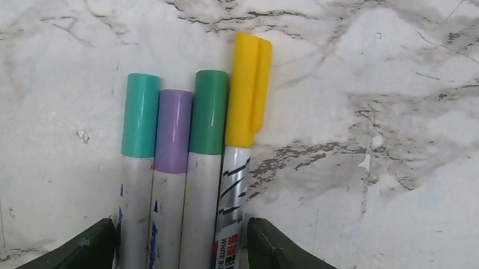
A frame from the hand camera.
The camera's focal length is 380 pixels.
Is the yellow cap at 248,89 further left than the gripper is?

Nope

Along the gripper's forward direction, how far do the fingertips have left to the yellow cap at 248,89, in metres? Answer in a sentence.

Ignoring sideways offset, the yellow cap at 248,89 is ahead of the fingertips along the tool axis by 0.03 metres.

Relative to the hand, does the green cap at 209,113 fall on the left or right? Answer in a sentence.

In this image, the green cap at 209,113 sits on the gripper's right.

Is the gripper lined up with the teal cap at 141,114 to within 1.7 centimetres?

Nope

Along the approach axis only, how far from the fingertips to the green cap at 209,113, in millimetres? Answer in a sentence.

Along the tool axis, the green cap at 209,113 sits beyond the tool tip by 25 millimetres.

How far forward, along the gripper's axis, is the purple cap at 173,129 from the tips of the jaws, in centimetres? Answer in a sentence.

Moving straight along its axis, the tool tip reaches the level of the purple cap at 173,129 after 2 centimetres.

